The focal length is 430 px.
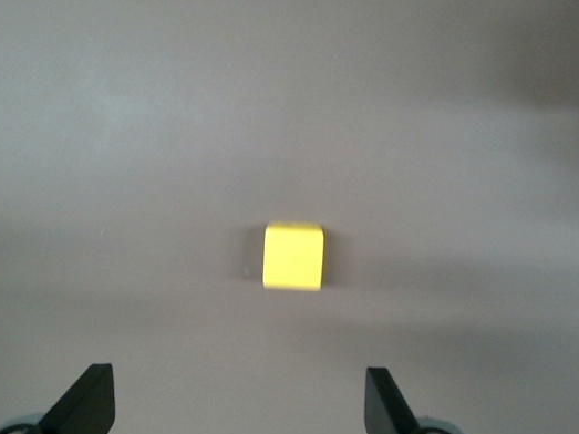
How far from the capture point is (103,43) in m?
0.40

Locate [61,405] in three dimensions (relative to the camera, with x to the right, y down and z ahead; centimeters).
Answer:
(-6.5, 5.4, 11.8)

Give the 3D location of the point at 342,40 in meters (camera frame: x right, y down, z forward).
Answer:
(0.048, -0.162, 0.395)

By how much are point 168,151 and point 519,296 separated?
0.36 m

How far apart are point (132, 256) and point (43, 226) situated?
9.7 cm

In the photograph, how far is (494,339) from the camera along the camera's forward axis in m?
0.42

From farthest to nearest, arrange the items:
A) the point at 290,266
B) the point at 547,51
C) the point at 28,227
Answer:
the point at 28,227
the point at 547,51
the point at 290,266

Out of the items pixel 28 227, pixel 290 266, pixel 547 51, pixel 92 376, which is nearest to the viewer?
pixel 92 376

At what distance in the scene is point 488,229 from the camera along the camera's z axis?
0.41m

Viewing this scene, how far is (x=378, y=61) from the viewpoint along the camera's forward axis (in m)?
0.40

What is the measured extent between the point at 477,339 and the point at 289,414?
20.0 centimetres

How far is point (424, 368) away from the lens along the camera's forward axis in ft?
1.38

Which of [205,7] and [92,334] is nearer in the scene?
[205,7]

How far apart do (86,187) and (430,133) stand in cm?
33.5

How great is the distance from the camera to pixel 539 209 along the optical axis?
0.40m

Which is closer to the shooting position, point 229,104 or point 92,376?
point 92,376

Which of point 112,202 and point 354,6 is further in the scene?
point 112,202

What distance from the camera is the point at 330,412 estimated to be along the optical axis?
43.0 centimetres

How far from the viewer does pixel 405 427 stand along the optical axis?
11.4 centimetres

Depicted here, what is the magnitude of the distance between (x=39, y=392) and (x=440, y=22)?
545 millimetres

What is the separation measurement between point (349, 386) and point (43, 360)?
1.052ft

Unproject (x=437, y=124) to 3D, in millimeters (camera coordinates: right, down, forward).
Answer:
(136, -85, 399)

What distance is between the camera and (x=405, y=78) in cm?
39.6
